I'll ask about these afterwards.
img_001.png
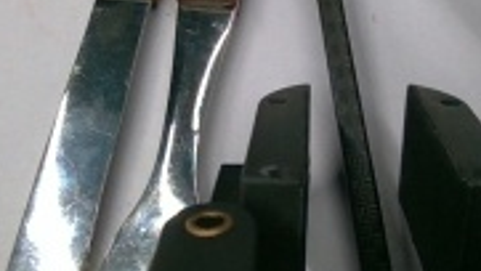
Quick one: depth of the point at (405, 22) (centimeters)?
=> The point at (405, 22) lies at roughly 12.0 centimeters from the camera.
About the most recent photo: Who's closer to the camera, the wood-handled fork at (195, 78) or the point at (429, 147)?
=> In the depth comparison of the wood-handled fork at (195, 78) and the point at (429, 147), the closer one is the point at (429, 147).
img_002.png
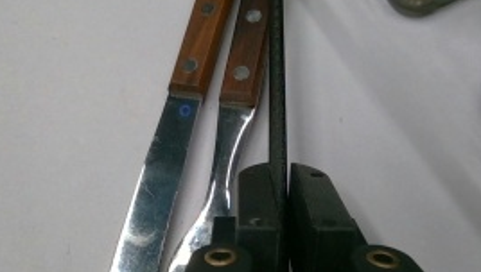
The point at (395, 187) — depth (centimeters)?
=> The point at (395, 187) appears at a camera distance of 12.1 centimeters.
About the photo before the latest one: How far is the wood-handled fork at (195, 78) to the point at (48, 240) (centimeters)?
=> The distance of the wood-handled fork at (195, 78) from the point at (48, 240) is about 4.1 centimeters.
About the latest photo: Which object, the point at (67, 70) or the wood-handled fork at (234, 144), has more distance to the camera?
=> Measured from the camera, the farther of the point at (67, 70) and the wood-handled fork at (234, 144) is the point at (67, 70).
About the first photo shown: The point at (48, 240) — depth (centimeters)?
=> From the look of it, the point at (48, 240) is 11.5 centimeters from the camera.
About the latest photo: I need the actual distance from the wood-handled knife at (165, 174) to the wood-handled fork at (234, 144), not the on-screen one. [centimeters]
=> A string stretched from the wood-handled knife at (165, 174) to the wood-handled fork at (234, 144) would measure 2.4 centimeters.
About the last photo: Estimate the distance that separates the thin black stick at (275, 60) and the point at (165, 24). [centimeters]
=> The estimated distance from the point at (165, 24) to the thin black stick at (275, 60) is 6.5 centimeters.
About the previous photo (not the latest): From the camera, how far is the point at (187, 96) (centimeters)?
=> The camera depth at the point at (187, 96) is 11.8 centimeters.
